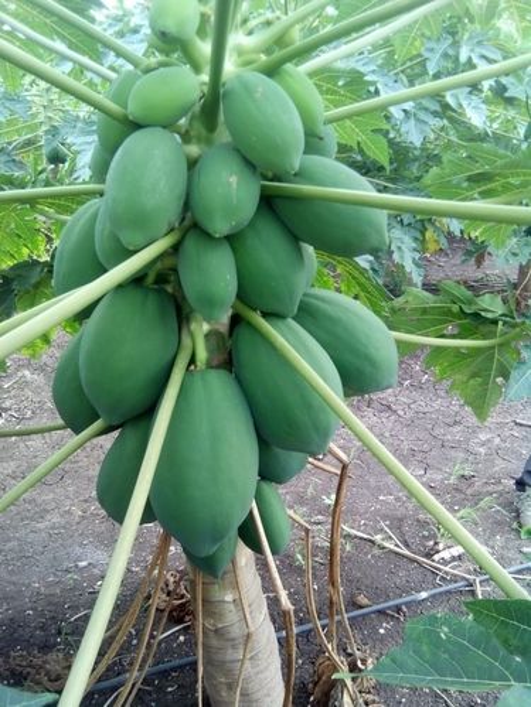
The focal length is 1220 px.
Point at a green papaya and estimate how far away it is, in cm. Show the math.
Location: (206, 463)
Edge pixels: (196, 554), (217, 369)
Size in the image = √((217 − 196)² + (554 − 369)²) = 186 px
True size ≈ 22.0 cm
Depth = focal length × true size / size in the image = 1220 × 22.0 / 186 = 144.3 cm
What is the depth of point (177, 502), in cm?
142.5
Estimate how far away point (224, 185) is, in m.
1.416
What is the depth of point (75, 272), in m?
1.527
